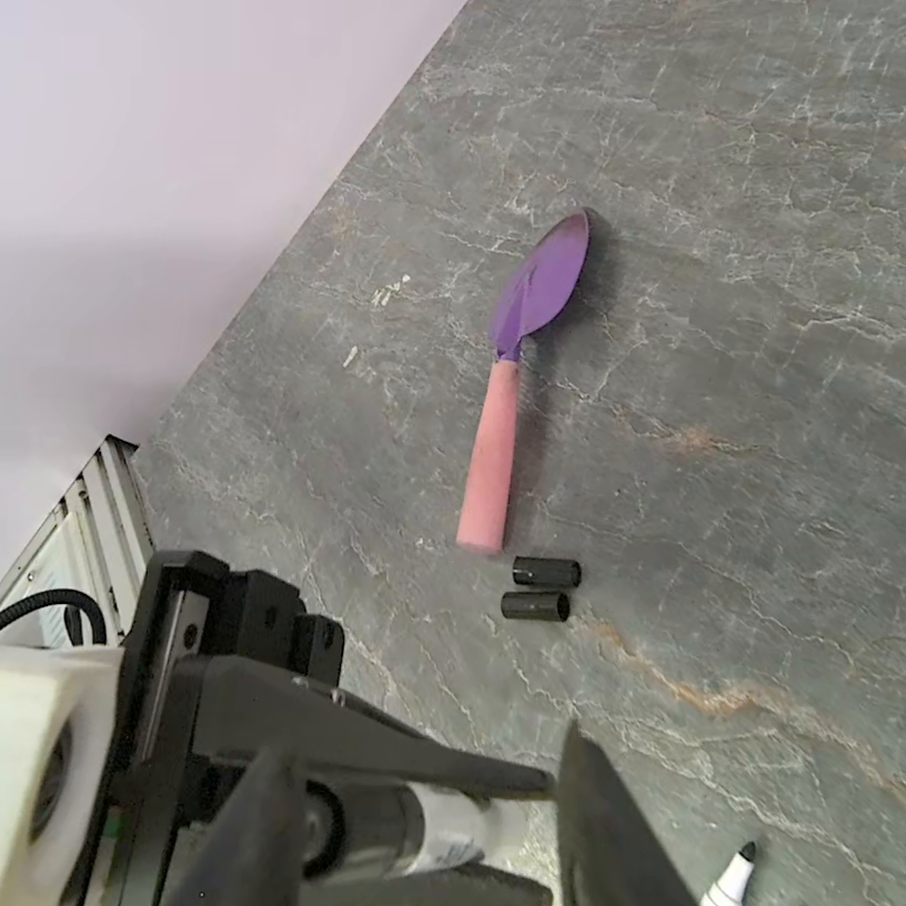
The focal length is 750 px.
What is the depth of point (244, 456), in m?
0.591
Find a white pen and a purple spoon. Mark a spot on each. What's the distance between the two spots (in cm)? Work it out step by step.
White pen: pixel (744, 861), depth ≈ 28.7 cm
Purple spoon: pixel (537, 291), depth ≈ 44.2 cm
Offset in the image plane ≈ 22.5 cm
Depth offset = 44.2 − 28.7 = 15.5 cm
Straight-line distance = √(offset in the image plane² + depth offset²) = √(22.5² + 15.5²) = 27.3 cm
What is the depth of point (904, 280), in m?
0.338
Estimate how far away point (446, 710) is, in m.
0.397
